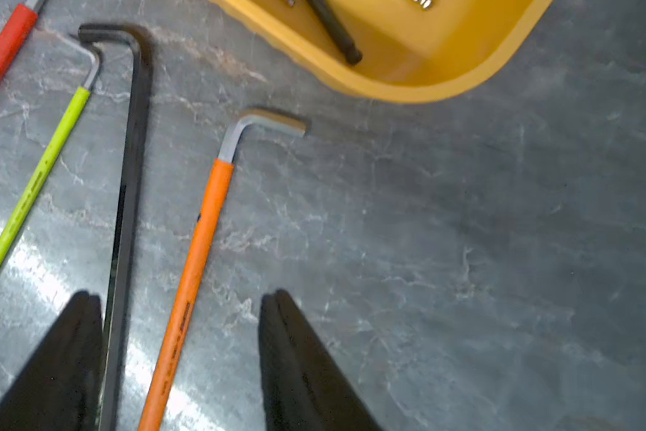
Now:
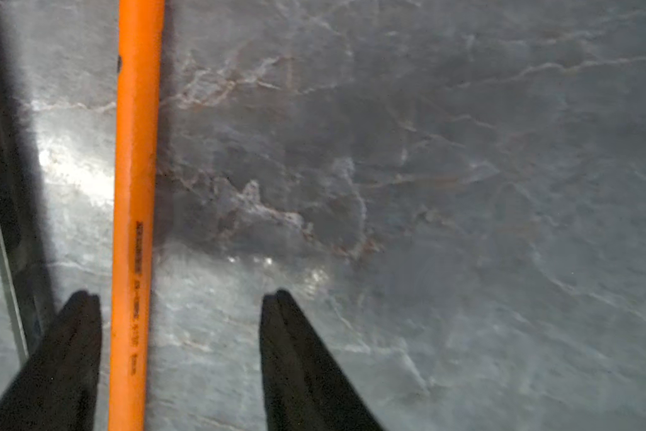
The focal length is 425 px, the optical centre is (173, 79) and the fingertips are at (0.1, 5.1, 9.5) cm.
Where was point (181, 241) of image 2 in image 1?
[203, 324]
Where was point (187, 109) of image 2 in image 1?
[224, 250]
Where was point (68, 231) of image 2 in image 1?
[144, 301]
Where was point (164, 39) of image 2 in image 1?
[221, 211]
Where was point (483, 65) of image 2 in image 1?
[368, 269]
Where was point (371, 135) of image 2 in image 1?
[312, 290]
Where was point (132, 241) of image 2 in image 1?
[182, 312]
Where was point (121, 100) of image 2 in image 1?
[196, 232]
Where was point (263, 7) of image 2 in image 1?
[270, 210]
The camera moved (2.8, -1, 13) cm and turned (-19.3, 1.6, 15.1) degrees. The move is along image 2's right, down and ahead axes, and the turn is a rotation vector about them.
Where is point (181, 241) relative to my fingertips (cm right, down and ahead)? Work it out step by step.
Same point in image 1: (203, 324)
Lens distortion: small, but non-square pixels can throw off triangulation
Estimated depth ~ 12.2 cm
Right of the camera ~ 0.2 cm
Down from the camera ~ 4.3 cm
From the fingertips = (right, down, depth) - fingertips = (0.2, 4.3, 12.2) - (0.1, 5.1, 9.5) = (0.1, -0.8, 2.7) cm
Would closing now pinch that exact spot? no
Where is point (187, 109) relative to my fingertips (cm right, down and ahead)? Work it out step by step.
Same point in image 1: (224, 250)
Lens distortion: small, but non-square pixels can throw off triangulation
Estimated depth ~ 11.6 cm
Right of the camera = (x - centre x) * depth / focal length = (187 - 173) * 11.6 / 425 = 0.4 cm
Down from the camera = (y - centre y) * depth / focal length = (109 - 79) * 11.6 / 425 = 0.8 cm
From the fingertips = (right, down, depth) - fingertips = (0.4, 0.8, 11.6) - (0.1, 5.1, 9.5) = (0.3, -4.3, 2.1) cm
Would closing now pinch that exact spot? no
